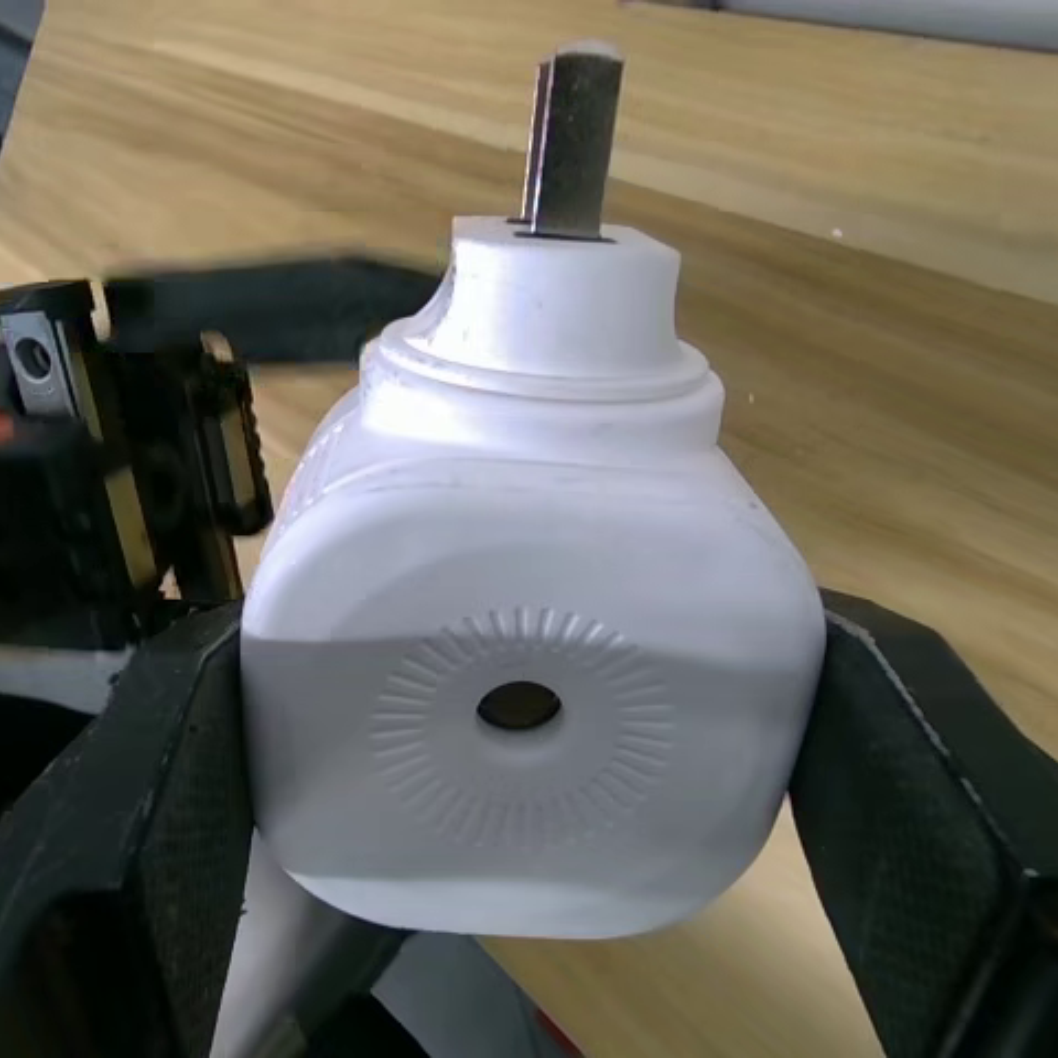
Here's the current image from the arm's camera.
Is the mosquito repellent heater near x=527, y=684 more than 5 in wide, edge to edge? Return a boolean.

False

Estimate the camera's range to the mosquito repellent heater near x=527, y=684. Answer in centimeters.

8.4

